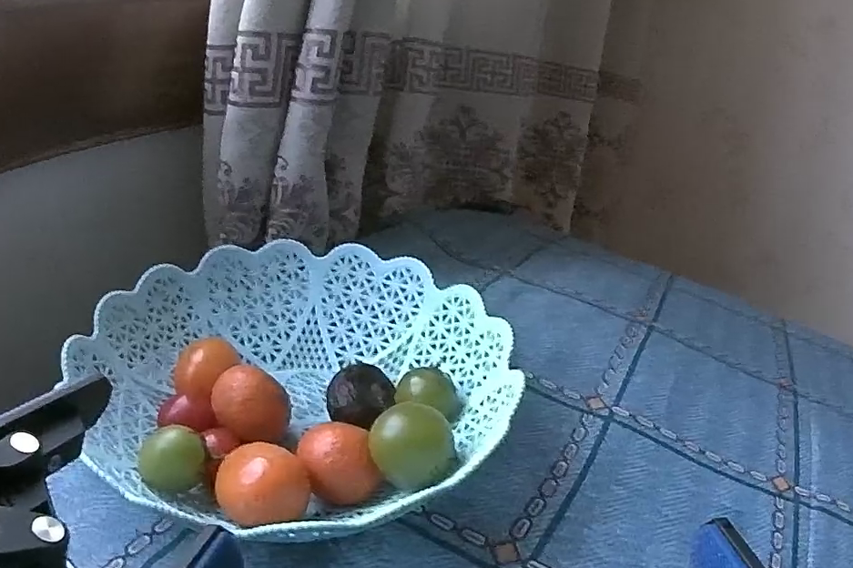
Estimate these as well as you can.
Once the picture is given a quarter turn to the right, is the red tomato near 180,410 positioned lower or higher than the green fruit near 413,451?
Higher
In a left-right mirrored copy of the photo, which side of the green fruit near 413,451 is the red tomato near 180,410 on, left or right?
Right
